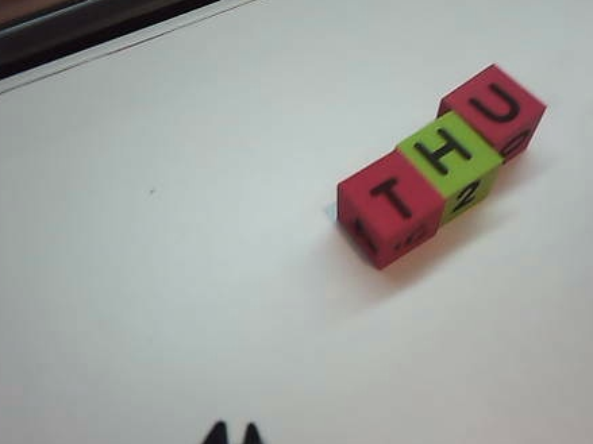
In this photo, of the point at [430, 80] and the point at [262, 294], the one closer to the camera is the point at [262, 294].
Relative to the camera, the point at [476, 108] sits at a depth of 420 millimeters.
The segment joining the point at [262, 294] and the point at [407, 282] has a length of 99 millimeters.
Between the point at [430, 80] and the point at [74, 127], the distance is 293 millimeters.
The depth of the point at [496, 189] is 449 millimeters.
Looking at the point at [407, 282] and the point at [74, 127], what sits nearer the lens is the point at [407, 282].
Judging by eye, the point at [264, 359] is 401 millimeters from the camera.
